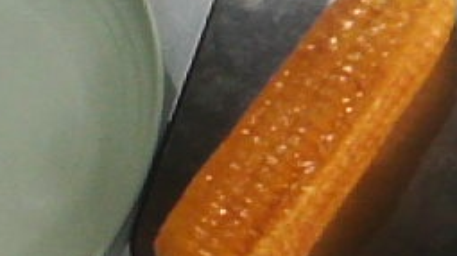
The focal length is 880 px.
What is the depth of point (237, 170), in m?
0.257
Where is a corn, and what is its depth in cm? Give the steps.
Position in the image: (248, 219)
Edges: (260, 93), (369, 166)
Size in the image = √((369 − 260)² + (166 − 93)²) = 131 px
Real size ≈ 3.9 cm
Depth = focal length × real size ÷ size in the image = 880 × 3.9 ÷ 131 = 26.2 cm
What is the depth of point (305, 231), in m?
0.259
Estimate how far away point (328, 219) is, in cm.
26.6
